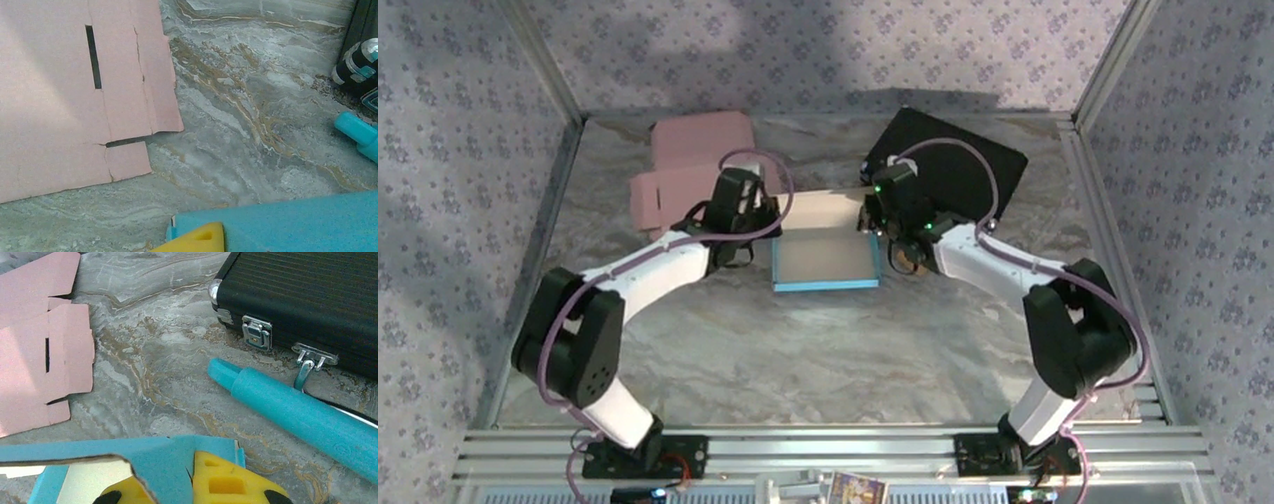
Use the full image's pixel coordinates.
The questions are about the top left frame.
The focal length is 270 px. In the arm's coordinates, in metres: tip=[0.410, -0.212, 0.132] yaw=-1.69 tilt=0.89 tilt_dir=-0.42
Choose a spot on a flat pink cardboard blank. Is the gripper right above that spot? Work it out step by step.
Flat pink cardboard blank: at (62, 91)
Where the gripper would land: (172, 244)
Error right in the picture ~ -0.087 m
Error up in the picture ~ 0.097 m
Picture right, in the arm's axes = (cos(yaw), sin(yaw)) = (cos(-1.69), sin(-1.69)) = (-0.119, -0.993)
Picture up, in the arm's axes = (-sin(yaw), cos(yaw)) = (0.993, -0.119)
Move = error right * picture right + error up * picture up = -0.087 * (-0.119, -0.993) + 0.097 * (0.993, -0.119) = (0.107, 0.075) m
Target = tip + move = (0.410, -0.212) + (0.107, 0.075) = (0.517, -0.137) m
Length of the move = sqrt(0.107**2 + 0.075**2) = 0.131 m
Lined up (within 0.02 m)? 0.131 >= 0.02, so no
